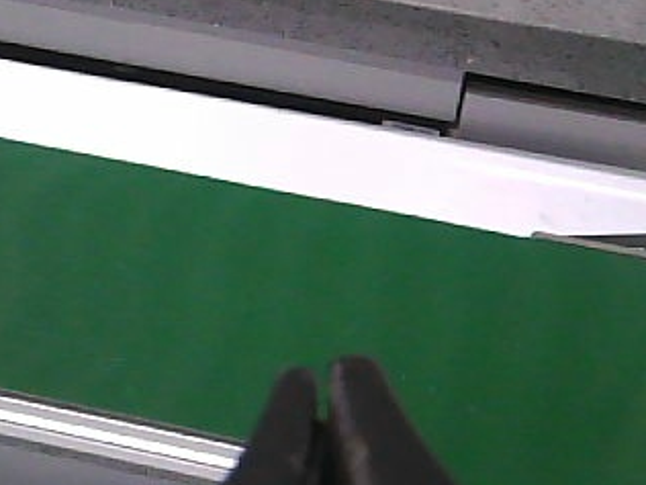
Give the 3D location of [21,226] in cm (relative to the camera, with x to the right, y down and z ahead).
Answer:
(-11.9, -0.7, 39.7)

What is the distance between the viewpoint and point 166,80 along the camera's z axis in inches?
24.29

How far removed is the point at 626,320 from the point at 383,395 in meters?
0.30

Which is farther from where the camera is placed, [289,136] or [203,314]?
[289,136]

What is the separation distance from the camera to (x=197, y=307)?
1.214 feet

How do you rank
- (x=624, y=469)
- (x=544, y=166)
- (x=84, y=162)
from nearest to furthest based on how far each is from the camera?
1. (x=624, y=469)
2. (x=84, y=162)
3. (x=544, y=166)

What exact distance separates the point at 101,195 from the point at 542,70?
10.48 inches

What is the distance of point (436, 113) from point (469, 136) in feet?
0.08

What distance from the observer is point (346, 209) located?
42.7cm

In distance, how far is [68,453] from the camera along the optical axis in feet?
1.08

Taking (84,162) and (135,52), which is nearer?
(84,162)

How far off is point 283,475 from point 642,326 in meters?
0.32

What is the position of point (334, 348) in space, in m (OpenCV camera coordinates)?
(0.004, 0.038, 0.361)

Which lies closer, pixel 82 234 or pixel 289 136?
pixel 82 234

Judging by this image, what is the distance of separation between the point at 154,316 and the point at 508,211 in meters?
0.24

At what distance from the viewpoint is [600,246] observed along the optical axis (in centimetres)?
42.2

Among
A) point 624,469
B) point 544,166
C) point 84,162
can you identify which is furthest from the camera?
point 544,166

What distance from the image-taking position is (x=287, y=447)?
0.09 m

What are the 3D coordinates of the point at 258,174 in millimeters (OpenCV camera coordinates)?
(-35, -37, 547)

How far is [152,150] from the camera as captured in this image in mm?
557

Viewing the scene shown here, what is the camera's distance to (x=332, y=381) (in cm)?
11.1

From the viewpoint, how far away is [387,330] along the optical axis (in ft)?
1.22
